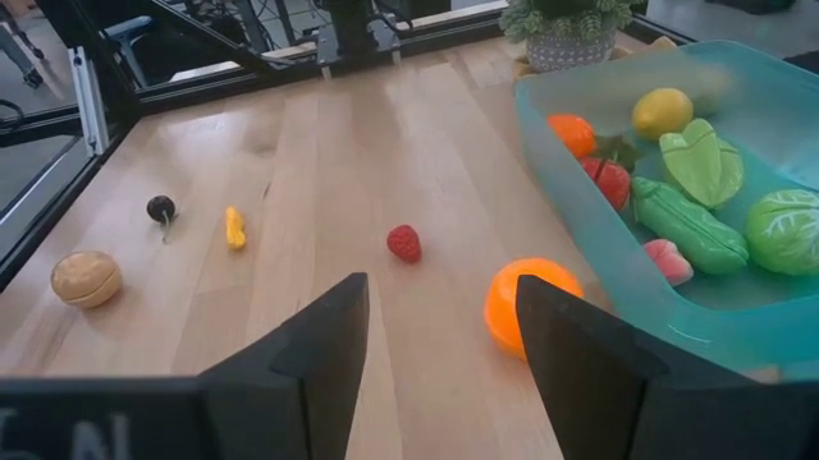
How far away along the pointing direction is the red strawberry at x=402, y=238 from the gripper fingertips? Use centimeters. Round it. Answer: 18 cm
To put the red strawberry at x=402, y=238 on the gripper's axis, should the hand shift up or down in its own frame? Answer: down
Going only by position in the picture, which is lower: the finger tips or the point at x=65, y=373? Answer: the point at x=65, y=373
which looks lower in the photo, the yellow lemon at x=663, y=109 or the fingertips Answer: the fingertips
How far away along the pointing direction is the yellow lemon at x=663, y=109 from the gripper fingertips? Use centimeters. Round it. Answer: 26 cm
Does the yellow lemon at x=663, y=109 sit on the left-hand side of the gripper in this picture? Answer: no
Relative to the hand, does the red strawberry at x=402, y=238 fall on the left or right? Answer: left
